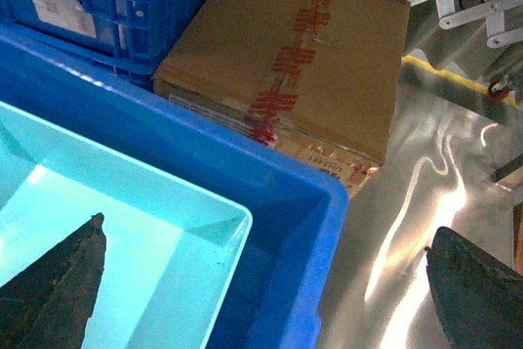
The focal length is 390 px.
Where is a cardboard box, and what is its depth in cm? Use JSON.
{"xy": [287, 58], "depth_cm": 65.2}
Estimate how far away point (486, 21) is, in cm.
79.7
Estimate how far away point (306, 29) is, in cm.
70.1
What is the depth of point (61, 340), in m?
0.08
